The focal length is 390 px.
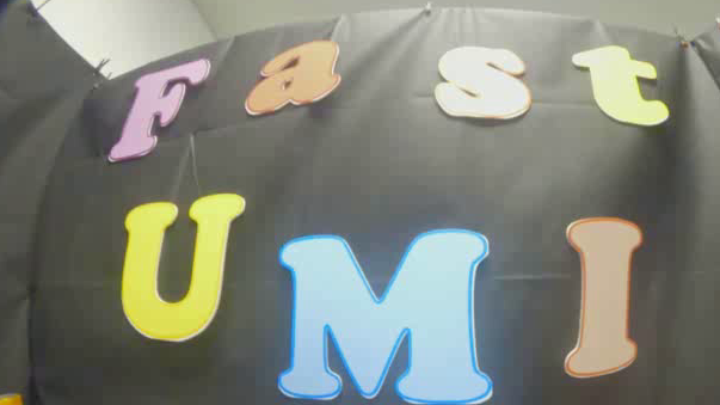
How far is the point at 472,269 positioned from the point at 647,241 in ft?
1.295

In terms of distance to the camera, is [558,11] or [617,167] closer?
[617,167]

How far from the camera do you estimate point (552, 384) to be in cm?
51.6

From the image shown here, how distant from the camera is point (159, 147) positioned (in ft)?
2.730

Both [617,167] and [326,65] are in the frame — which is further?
[326,65]

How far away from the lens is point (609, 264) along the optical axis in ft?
1.902

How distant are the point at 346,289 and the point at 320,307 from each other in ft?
0.182

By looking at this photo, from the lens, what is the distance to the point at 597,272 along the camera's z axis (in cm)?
57.6

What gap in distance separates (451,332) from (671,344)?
45.4 centimetres

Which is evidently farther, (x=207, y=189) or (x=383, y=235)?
(x=207, y=189)

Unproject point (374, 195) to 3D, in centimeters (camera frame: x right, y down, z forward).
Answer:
(2.6, -1.5, 71.0)

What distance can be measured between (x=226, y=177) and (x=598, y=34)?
1063 millimetres

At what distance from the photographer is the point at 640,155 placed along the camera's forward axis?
2.215 ft

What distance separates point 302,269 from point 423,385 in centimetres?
29.7

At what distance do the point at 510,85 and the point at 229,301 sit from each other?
2.527 feet

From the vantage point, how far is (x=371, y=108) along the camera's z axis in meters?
0.820

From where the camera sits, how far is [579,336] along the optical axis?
540 mm

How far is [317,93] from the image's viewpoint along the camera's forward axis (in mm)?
873

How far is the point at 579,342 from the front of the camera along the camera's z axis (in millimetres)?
532

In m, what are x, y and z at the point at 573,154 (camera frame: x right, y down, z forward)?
(0.414, -0.129, 0.683)

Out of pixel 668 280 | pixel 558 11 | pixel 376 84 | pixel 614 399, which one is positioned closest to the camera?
pixel 614 399

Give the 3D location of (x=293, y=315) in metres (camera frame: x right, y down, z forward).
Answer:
(-0.120, 0.209, 0.622)

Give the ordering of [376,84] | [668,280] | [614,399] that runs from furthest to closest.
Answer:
[376,84] > [668,280] > [614,399]
